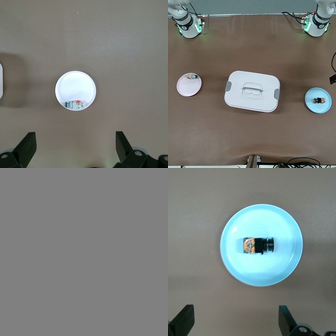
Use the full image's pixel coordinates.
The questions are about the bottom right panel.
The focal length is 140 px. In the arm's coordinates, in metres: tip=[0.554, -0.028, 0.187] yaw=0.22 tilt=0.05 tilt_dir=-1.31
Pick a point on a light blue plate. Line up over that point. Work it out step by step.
Light blue plate: pixel (236, 270)
Spot straight below the gripper: (240, 274)
Offset right in the picture ≈ -0.009 m
Offset up in the picture ≈ 0.010 m
Picture right, in the arm's axes = (cos(yaw), sin(yaw)) = (cos(0.22), sin(0.22)) = (0.976, 0.218)
Picture up, in the arm's axes = (-sin(yaw), cos(yaw)) = (-0.218, 0.976)
Move = offset right * picture right + offset up * picture up = -0.009 * (0.976, 0.218) + 0.010 * (-0.218, 0.976) = (-0.011, 0.008) m
Target = tip + move = (0.554, -0.028) + (-0.011, 0.008) = (0.543, -0.020) m
Length of the move = sqrt((-0.011)^2 + 0.008^2) = 0.014 m
Lined up before moving (within 0.02 m)? 0.014 < 0.02, so yes
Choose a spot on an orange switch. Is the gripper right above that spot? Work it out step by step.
Orange switch: pixel (258, 245)
Spot straight below the gripper: (240, 274)
Offset right in the picture ≈ 0.040 m
Offset up in the picture ≈ 0.069 m
Picture right, in the arm's axes = (cos(yaw), sin(yaw)) = (cos(0.22), sin(0.22)) = (0.976, 0.218)
Picture up, in the arm's axes = (-sin(yaw), cos(yaw)) = (-0.218, 0.976)
Move = offset right * picture right + offset up * picture up = 0.040 * (0.976, 0.218) + 0.069 * (-0.218, 0.976) = (0.024, 0.076) m
Target = tip + move = (0.554, -0.028) + (0.024, 0.076) = (0.578, 0.048) m
Length of the move = sqrt(0.024^2 + 0.076^2) = 0.080 m
Lined up (within 0.02 m)? 0.080 >= 0.02, so no
